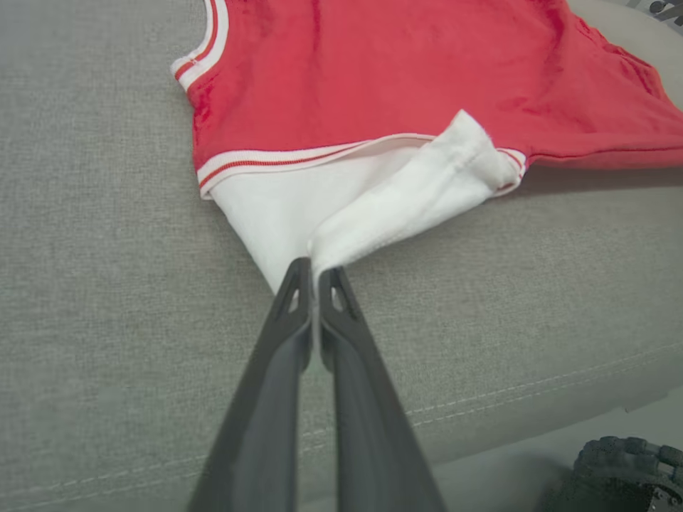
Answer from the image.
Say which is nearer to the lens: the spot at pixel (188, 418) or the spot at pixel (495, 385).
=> spot at pixel (188, 418)
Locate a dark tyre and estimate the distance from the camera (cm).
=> (659, 476), 37.9 cm
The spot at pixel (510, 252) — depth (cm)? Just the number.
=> 21.4
